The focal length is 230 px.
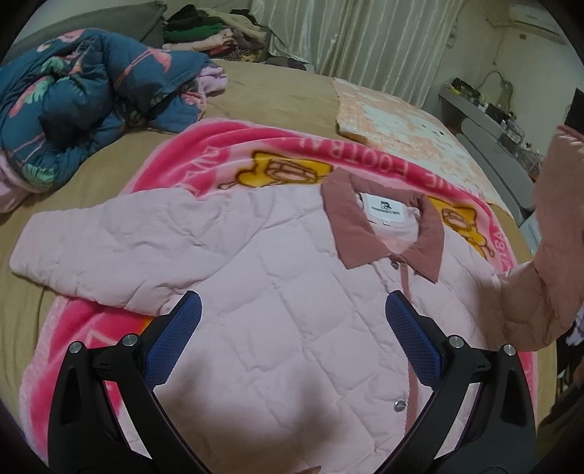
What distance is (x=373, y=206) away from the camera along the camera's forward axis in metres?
0.370

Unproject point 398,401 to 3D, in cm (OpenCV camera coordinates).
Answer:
(11.6, 18.6, 17.2)

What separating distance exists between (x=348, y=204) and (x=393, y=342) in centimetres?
20.2

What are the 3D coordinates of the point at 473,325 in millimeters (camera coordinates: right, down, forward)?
(280, 143, 238)

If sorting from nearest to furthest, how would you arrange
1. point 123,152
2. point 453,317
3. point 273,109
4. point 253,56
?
point 453,317 < point 123,152 < point 273,109 < point 253,56

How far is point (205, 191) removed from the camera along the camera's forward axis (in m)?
0.352

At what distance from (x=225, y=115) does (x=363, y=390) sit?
697 mm

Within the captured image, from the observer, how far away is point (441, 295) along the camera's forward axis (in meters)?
0.270

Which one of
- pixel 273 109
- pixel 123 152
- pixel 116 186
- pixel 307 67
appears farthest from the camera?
pixel 307 67

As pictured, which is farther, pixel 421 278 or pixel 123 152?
pixel 123 152

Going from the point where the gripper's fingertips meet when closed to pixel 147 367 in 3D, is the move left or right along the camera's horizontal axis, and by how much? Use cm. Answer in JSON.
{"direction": "left", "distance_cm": 5.0}

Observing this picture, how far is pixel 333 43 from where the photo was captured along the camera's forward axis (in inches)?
63.88

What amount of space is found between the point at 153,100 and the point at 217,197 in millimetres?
410

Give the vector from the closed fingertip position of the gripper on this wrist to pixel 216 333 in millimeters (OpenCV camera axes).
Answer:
(-74, 65, 66)

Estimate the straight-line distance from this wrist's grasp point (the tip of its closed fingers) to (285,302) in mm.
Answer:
113

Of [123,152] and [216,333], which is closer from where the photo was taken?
[216,333]

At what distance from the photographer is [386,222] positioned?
35.4 centimetres

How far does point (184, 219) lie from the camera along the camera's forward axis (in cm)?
26.2

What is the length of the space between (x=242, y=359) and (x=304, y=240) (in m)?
0.165

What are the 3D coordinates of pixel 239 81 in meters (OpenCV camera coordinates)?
(-0.236, -0.684, 0.836)

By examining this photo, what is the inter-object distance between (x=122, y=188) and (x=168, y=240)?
23.6 cm

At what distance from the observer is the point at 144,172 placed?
13.40 inches

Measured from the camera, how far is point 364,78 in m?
1.941

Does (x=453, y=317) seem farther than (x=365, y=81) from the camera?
No

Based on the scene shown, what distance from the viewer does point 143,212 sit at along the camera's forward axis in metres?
0.254

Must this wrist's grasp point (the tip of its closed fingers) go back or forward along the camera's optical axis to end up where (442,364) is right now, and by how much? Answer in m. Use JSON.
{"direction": "back", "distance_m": 0.075}

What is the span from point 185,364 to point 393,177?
515 millimetres
